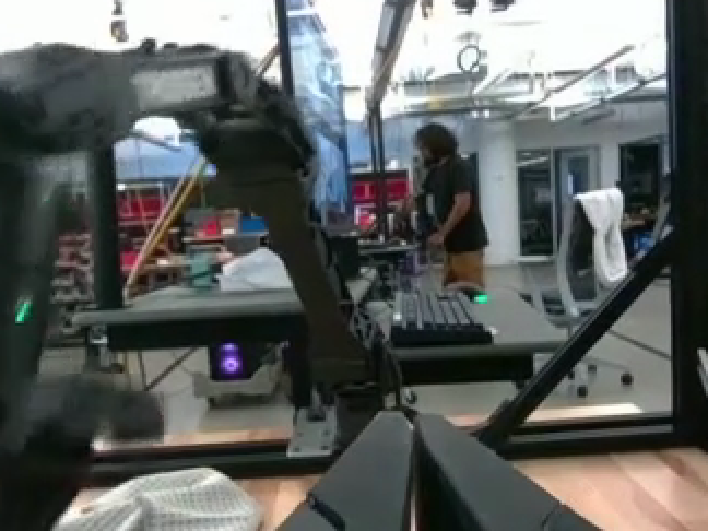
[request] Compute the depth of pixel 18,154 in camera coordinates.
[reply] 30 centimeters
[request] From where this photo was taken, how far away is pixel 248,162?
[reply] 60 centimeters
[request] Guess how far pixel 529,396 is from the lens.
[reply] 80 centimeters
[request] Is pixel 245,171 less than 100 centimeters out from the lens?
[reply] Yes
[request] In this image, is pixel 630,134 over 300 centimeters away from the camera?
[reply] Yes
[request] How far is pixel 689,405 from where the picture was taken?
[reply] 77 centimeters
